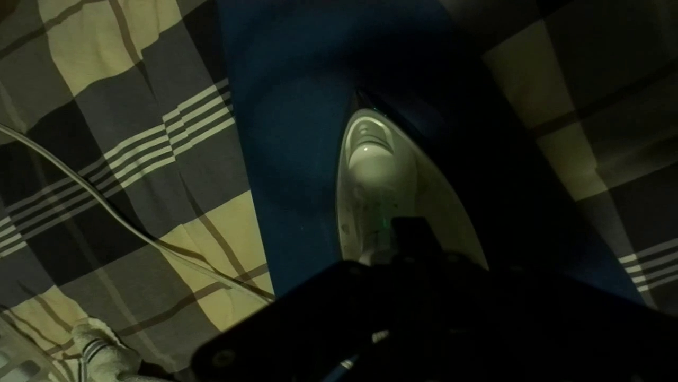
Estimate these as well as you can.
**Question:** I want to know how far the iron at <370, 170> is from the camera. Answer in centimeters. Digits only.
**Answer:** 24.6

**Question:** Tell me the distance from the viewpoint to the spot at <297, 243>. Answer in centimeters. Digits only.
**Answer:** 36.7

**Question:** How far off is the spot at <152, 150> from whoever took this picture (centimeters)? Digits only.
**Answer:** 37.8

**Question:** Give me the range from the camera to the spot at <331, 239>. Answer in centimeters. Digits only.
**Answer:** 35.9

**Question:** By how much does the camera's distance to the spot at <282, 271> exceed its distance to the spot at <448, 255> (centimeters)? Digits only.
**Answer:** 25.0

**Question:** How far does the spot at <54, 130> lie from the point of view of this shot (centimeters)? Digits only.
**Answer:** 39.1

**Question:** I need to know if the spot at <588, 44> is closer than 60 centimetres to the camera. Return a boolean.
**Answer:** true

